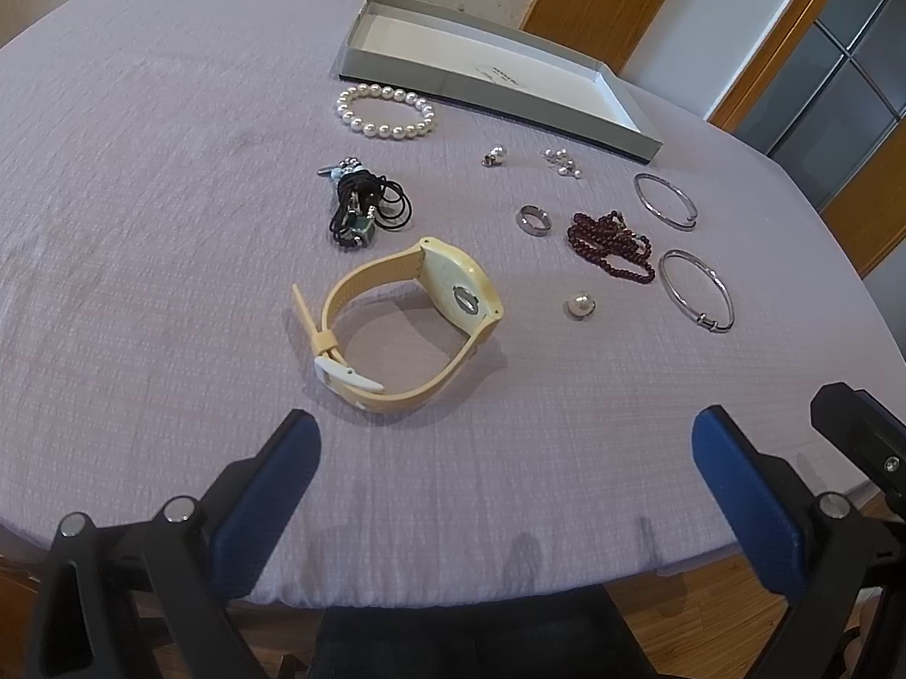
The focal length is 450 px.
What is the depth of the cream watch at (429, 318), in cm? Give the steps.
Physical size: about 7.5 cm
Endpoints: (313, 360), (498, 294)
Size in pixels = sqrt((498 - 313)^2 + (360 - 294)^2) = 196 px
Depth = focal length * physical size / size in pixels = 450 * 7.5 / 196 = 17.2 cm
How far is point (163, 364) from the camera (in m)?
0.133
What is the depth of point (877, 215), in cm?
108.8
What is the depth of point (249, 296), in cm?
16.8
